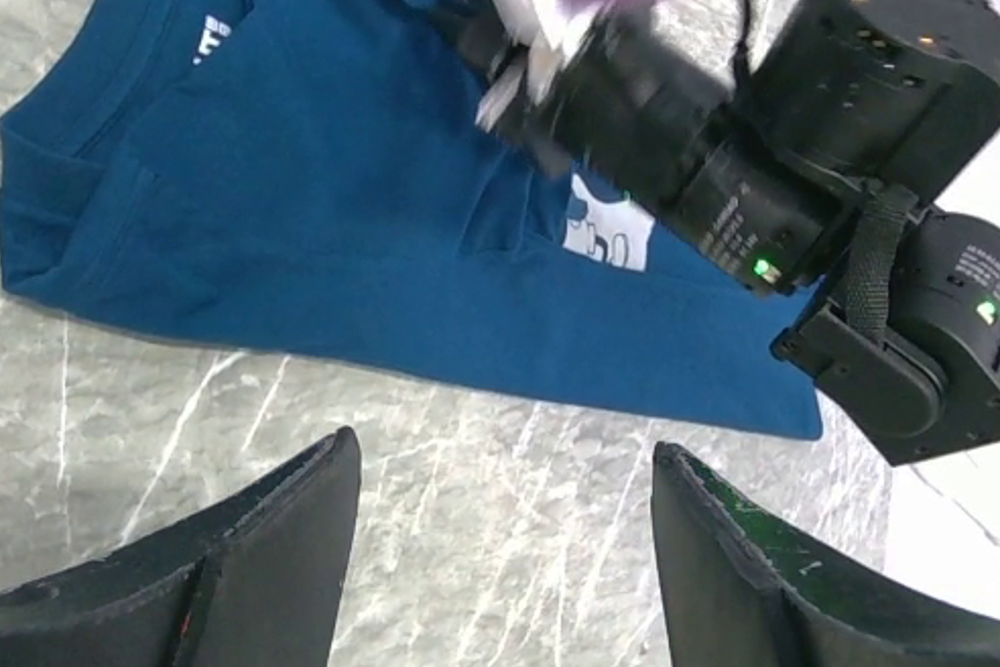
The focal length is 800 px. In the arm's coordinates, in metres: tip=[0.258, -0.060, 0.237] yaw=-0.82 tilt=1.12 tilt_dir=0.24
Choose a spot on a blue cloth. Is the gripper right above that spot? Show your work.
Blue cloth: at (251, 163)
Where the gripper would land: (109, 410)
Offset right in the picture ~ 0.049 m
Offset up in the picture ~ 0.105 m
Picture right, in the arm's axes = (cos(yaw), sin(yaw)) = (cos(-0.82), sin(-0.82)) = (0.682, -0.731)
Picture up, in the arm's axes = (-sin(yaw), cos(yaw)) = (0.731, 0.682)
Move = offset right * picture right + offset up * picture up = 0.049 * (0.682, -0.731) + 0.105 * (0.731, 0.682) = (0.110, 0.036) m
Target = tip + move = (0.258, -0.060) + (0.110, 0.036) = (0.368, -0.024) m
Distance to move = sqrt(0.110**2 + 0.036**2) = 0.116 m
Lined up (within 0.02 m)? 0.116 >= 0.02, so no
